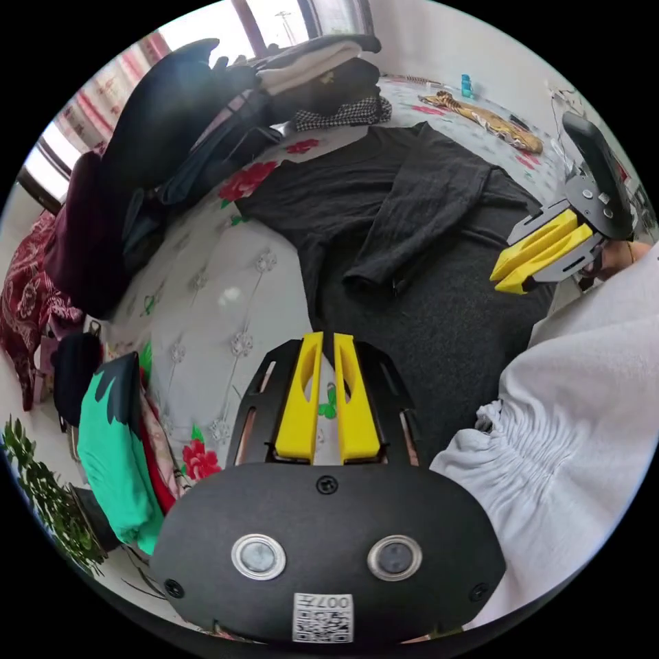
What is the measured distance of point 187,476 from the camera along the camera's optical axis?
0.182 metres

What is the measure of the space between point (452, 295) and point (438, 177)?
0.220m

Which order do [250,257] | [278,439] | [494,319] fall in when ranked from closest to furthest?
1. [278,439]
2. [494,319]
3. [250,257]

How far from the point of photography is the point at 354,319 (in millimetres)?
197

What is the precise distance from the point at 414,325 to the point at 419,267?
69 millimetres

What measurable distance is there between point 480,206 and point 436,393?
292 mm

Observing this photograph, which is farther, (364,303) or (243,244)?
(243,244)

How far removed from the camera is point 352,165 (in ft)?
0.849

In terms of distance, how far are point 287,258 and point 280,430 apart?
0.708ft

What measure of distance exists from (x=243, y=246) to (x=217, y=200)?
7.42 inches

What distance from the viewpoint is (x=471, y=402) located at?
0.162 metres

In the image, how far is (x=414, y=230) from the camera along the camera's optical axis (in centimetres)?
20.4

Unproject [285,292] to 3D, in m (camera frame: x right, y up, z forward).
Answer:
(-0.055, 0.049, 0.221)

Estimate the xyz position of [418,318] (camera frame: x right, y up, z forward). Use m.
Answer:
(0.089, 0.017, 0.186)

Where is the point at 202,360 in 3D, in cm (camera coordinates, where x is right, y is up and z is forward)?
(-16.7, -3.4, 21.7)

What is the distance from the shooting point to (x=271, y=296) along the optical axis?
222 millimetres

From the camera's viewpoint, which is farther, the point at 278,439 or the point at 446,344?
the point at 446,344

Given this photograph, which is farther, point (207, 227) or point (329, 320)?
point (207, 227)

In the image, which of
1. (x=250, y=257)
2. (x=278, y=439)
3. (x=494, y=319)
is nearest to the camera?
(x=278, y=439)

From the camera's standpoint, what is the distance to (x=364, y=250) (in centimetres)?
20.7

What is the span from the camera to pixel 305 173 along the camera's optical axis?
0.268m

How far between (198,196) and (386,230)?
418 millimetres

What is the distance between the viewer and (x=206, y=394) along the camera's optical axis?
20.6 cm
